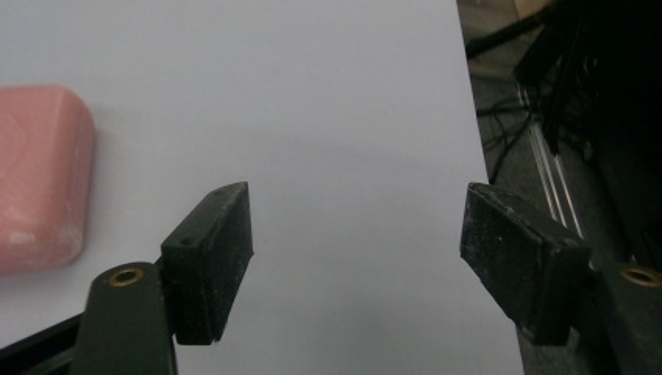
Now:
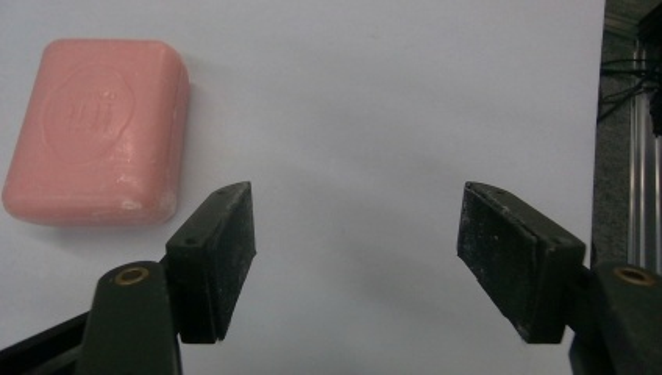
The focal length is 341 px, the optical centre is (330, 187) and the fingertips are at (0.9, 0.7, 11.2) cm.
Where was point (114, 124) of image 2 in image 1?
[4, 160]
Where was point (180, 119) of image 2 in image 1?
[84, 158]
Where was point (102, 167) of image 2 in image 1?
out of view
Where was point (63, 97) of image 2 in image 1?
out of view
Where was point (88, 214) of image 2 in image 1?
out of view
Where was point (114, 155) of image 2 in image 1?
[1, 189]
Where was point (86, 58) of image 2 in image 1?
out of view
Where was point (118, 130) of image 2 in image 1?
[8, 165]
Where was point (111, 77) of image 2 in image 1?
[0, 118]
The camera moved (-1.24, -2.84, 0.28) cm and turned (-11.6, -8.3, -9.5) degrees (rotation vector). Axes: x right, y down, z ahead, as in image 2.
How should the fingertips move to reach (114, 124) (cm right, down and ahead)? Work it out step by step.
Same point in image 1: (4, 160)
Lens distortion: small
With the camera's turn undone = (4, 160) rotated by (11.6, 8.3, 9.5) degrees = (88, 49)
Disparity in y = 49 - 124 = -75 px
Pixels from centre = 49 - 187 = -138 px
Depth = (focal length · move down - pixels from centre · move ahead) / disparity = (341 · (-2.84) - (-138) · 0.28) / (-75) = (-968.44 - (-38.64)) / (-75) = -929.8 / (-75) = 12.4 cm
Right of the camera = (x - centre x) · depth / focal length = (114 - 330) · 12.4 / 341 = -7.9 cm
Down from the camera = (y - centre y) · depth / focal length = (124 - 187) · 12.4 / 341 = -2.3 cm
From the fingertips = (right, down, depth) - fingertips = (-7.9, -2.3, 12.4) - (0.9, 0.7, 11.2) = (-8.8, -3.0, 1.2) cm
Would the fingertips close on that exact spot? no
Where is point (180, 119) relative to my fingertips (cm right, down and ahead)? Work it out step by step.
Same point in image 1: (84, 158)
Lens distortion: small
With the camera's turn undone = (84, 158) rotated by (11.6, 8.3, 9.5) degrees = (156, 57)
Disparity in y = 57 - 119 = -62 px
Pixels from centre = 57 - 187 = -130 px
Depth = (focal length · move down - pixels from centre · move ahead) / disparity = (341 · (-2.84) - (-130) · 0.28) / (-62) = (-968.44 - (-36.4)) / (-62) = -932.04 / (-62) = 15.0 cm
Right of the camera = (x - centre x) · depth / focal length = (180 - 330) · 15.0 / 341 = -6.6 cm
Down from the camera = (y - centre y) · depth / focal length = (119 - 187) · 15.0 / 341 = -3.0 cm
From the fingertips = (right, down, depth) - fingertips = (-6.6, -3.0, 15.0) - (0.9, 0.7, 11.2) = (-7.5, -3.7, 3.8) cm
Would the fingertips close on that exact spot? no
